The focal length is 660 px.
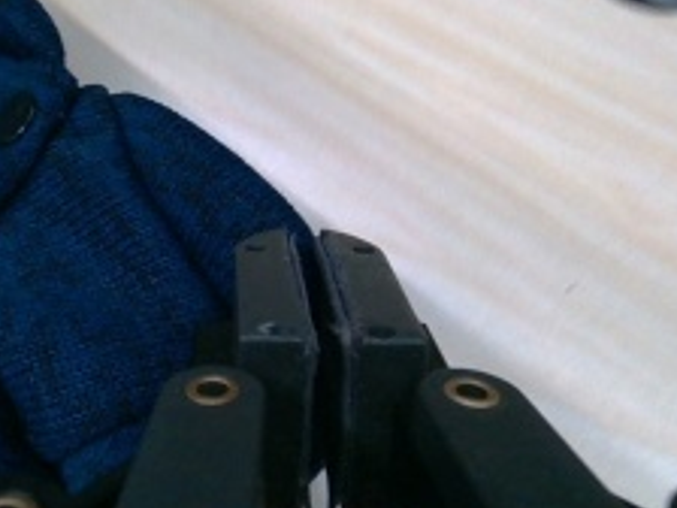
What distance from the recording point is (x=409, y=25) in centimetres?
22.2

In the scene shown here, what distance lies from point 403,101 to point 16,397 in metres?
0.145

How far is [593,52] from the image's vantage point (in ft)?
0.729

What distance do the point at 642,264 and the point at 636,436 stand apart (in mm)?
47

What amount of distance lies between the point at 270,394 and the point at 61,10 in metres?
0.193

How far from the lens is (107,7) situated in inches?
8.53

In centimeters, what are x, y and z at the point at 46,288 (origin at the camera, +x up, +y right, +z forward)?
(-0.7, -5.4, 11.5)

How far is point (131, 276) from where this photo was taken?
118 mm

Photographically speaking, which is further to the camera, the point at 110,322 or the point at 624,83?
the point at 624,83

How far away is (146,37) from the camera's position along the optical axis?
0.693 feet

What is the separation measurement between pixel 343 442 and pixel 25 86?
0.358 ft

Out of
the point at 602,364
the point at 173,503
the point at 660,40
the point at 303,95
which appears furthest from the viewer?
the point at 660,40

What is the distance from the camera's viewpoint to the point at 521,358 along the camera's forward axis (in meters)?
0.174

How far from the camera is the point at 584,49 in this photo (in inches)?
8.77

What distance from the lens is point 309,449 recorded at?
85mm

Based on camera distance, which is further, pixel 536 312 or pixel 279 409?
pixel 536 312

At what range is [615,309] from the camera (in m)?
0.183

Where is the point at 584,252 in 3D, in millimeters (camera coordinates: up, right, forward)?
(1, 65, 189)

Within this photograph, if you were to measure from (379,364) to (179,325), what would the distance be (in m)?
0.050

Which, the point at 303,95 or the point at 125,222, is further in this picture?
the point at 303,95

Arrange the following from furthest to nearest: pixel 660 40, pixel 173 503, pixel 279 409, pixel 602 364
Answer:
pixel 660 40
pixel 602 364
pixel 279 409
pixel 173 503

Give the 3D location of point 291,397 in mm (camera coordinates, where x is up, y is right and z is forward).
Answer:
(-17, -6, 77)

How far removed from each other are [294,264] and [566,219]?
120 millimetres
